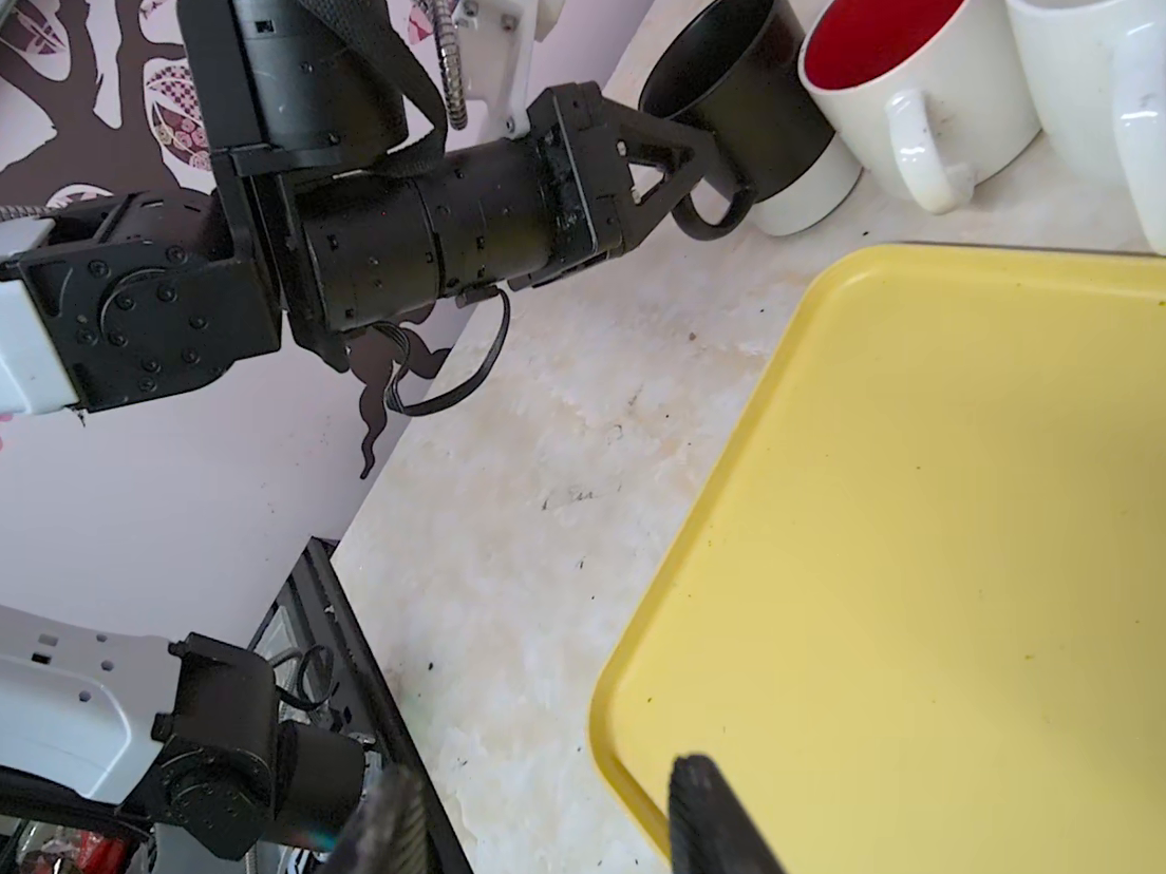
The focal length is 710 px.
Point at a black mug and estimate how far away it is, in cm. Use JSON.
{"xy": [721, 83], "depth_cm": 33.8}
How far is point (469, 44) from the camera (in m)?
0.32
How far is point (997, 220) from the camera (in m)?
0.32
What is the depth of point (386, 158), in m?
0.28
